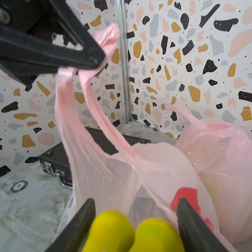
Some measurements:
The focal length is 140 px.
What's the range from the camera to the black case at (55, 161)?
1: 242cm
2: 42cm
3: 76cm
4: 135cm
2
How far off is the spot at (46, 126) from whoever took this picture?
1: 149cm
2: 60cm
3: 236cm
4: 94cm
2
Work out how far the spot at (237, 242) is from the camera's viewpoint.
1: 14cm
2: 26cm
2
Give the depth of the spot at (236, 38) relative to the camera.
1: 36cm
2: 63cm
1
In this picture, how far from the camera is the spot at (237, 15)?
1: 75cm
2: 358cm
3: 34cm
4: 164cm
3
depth check: the spot at (187, 141) beyond the spot at (72, 70)?
1: No
2: Yes
2
How far into the scene is the spot at (205, 242), counting from the camera?
1: 6cm
2: 10cm
1
